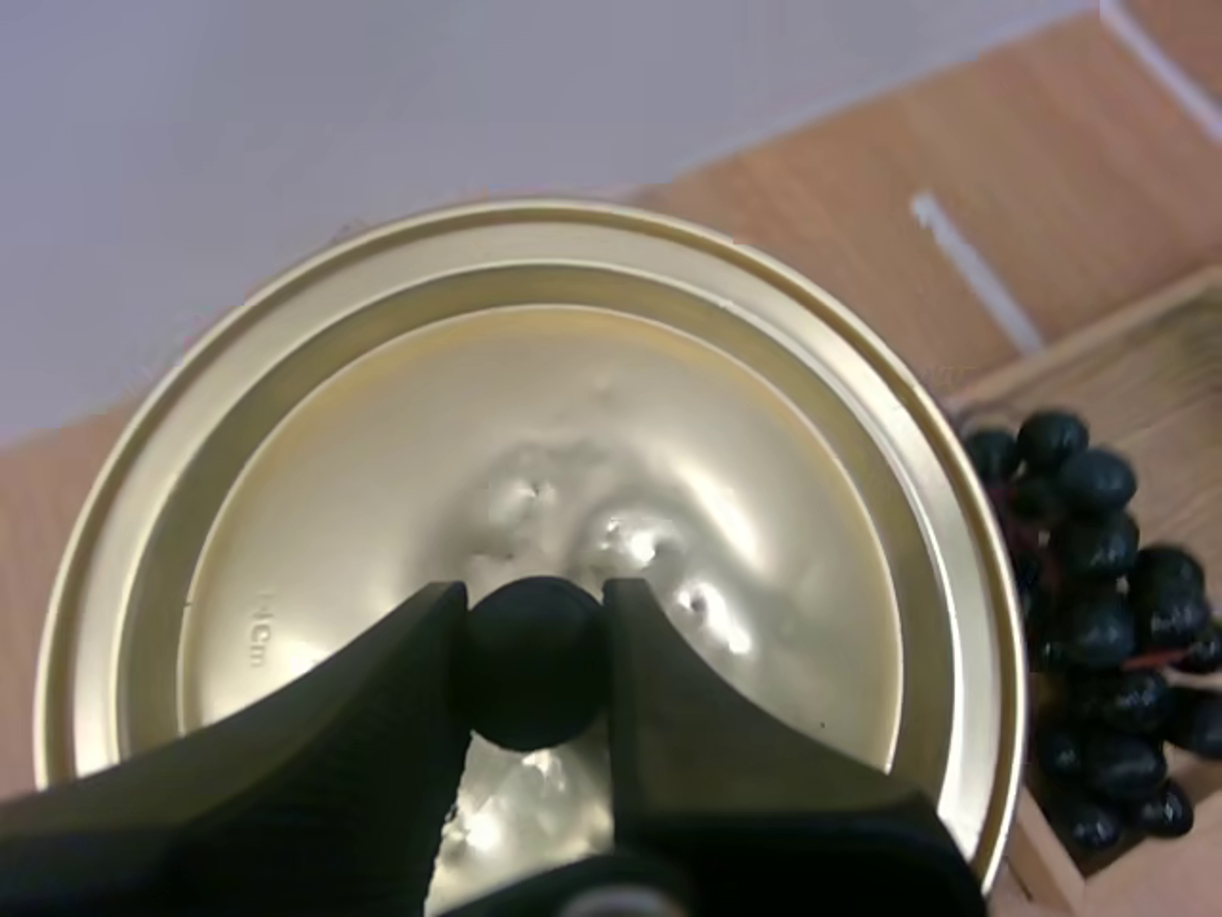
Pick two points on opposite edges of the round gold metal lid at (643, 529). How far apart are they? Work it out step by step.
Real size: about 17.4 cm
Edge pixels: (104, 470), (1006, 569)
Size in the image = sqrt((1006 - 104)^2 + (569 - 470)^2) = 907 px
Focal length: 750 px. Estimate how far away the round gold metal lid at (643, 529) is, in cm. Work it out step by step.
Depth = focal length * real size / size in the image = 750 * 17.4 / 907 = 14.4 cm
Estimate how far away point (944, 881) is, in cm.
4.9
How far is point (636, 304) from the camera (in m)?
0.157
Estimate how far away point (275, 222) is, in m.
0.311
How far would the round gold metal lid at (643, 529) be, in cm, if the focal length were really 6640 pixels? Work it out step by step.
Depth = focal length * real size / size in the image = 6640 * 17.4 / 907 = 127.4 cm
